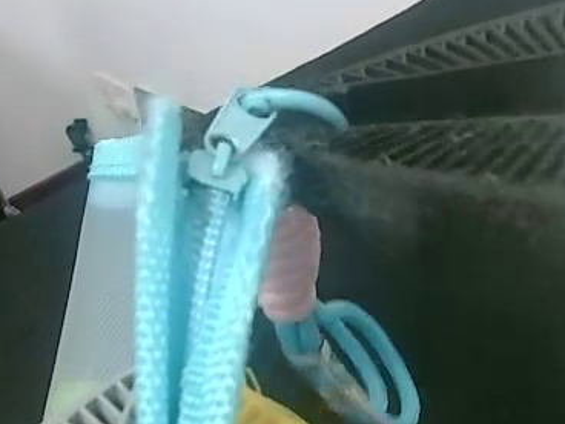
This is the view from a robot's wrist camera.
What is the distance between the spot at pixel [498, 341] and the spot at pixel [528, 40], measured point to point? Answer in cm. 20.2 centimeters
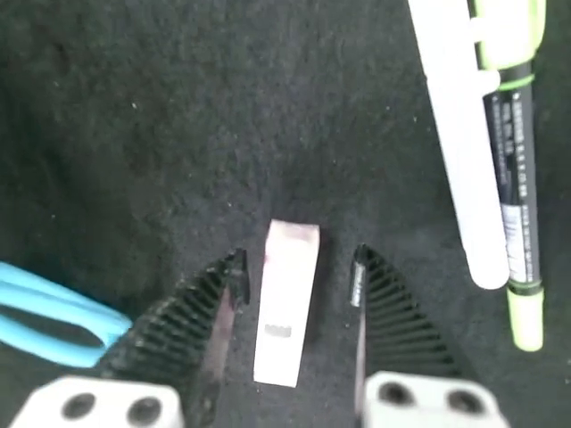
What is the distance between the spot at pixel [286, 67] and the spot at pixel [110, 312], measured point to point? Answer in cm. 9.6 centimeters
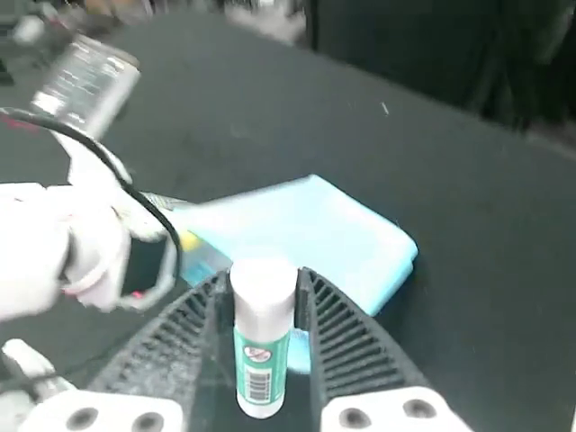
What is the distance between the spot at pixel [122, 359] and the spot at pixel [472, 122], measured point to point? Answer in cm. 46.8 centimeters
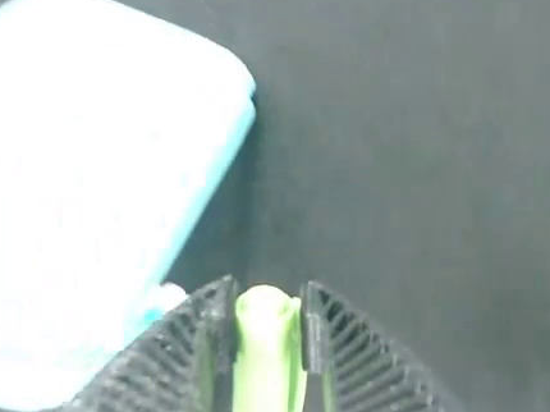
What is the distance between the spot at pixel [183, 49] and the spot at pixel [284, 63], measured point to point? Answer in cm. 5.6 centimeters
